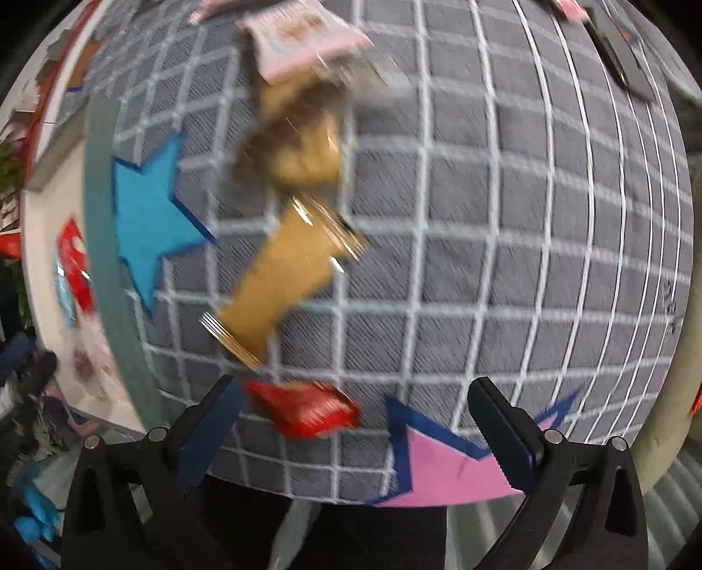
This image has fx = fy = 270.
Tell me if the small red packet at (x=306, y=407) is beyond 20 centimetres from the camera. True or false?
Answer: False
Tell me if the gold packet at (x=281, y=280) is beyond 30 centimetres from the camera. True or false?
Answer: False
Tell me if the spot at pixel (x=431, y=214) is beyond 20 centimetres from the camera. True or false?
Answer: False
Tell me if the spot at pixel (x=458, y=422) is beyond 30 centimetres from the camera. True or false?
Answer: False
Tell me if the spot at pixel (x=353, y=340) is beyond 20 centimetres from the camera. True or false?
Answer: False
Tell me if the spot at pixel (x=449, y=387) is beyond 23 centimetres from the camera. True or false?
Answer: False
